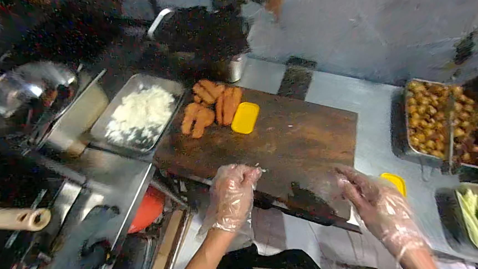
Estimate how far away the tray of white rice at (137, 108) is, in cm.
65.3
